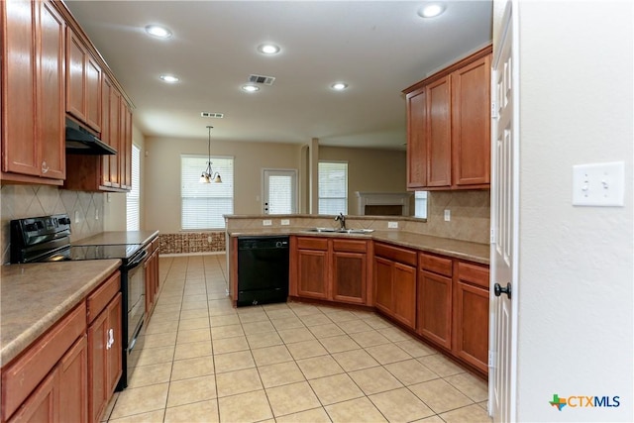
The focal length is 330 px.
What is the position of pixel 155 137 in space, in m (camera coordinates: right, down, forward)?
(-3.53, -1.62, 7.14)

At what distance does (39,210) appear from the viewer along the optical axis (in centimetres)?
232

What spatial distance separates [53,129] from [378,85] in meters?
3.27

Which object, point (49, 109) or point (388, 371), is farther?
point (388, 371)

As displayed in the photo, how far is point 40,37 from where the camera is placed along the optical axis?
169 cm

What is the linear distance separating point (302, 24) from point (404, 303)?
8.32 feet

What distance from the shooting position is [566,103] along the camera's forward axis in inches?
38.3

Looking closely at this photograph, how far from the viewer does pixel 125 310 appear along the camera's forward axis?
7.02ft

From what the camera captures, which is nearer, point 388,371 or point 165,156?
point 388,371

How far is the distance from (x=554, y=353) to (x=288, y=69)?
3.33 metres

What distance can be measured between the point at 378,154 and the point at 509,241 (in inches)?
304

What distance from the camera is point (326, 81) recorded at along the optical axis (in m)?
3.86

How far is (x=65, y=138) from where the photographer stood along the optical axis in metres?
2.01

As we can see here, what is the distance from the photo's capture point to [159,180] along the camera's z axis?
23.6ft

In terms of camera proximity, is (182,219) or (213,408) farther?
(182,219)

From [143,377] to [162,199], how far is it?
561cm

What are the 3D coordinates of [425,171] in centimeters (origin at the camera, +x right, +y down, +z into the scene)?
(103, -38, 312)

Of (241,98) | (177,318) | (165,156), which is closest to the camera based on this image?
(177,318)

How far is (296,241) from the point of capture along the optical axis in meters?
3.90

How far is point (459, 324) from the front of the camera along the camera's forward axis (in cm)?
241

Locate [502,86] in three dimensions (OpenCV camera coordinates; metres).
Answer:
(0.86, -0.58, 1.51)

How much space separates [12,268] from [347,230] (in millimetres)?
3146

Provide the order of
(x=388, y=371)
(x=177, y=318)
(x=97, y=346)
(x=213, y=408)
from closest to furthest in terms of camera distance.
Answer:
(x=97, y=346) → (x=213, y=408) → (x=388, y=371) → (x=177, y=318)
